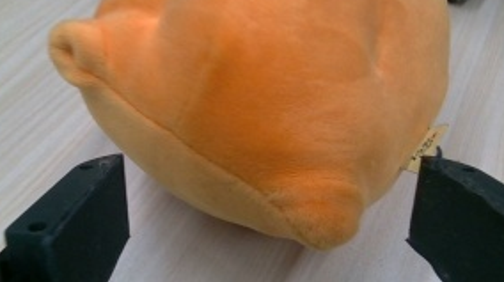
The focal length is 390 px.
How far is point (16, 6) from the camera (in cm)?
28.1
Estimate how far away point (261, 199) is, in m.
0.11
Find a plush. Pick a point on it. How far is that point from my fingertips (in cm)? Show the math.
Where the fingertips would meet: at (269, 183), depth ~ 11.4 cm
Plush: at (277, 78), depth ~ 10.3 cm
Forward = object depth - fingertip depth = 10.3 - 11.4 = -1.1 cm
Right of the fingertips ~ 0.2 cm
Down from the fingertips ~ -2.9 cm
Total distance = sqrt(forward**2 + right**2 + down**2) = sqrt((-1.1)**2 + 0.2**2 + (-2.9)**2) = 3.1 cm
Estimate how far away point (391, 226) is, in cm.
16.8
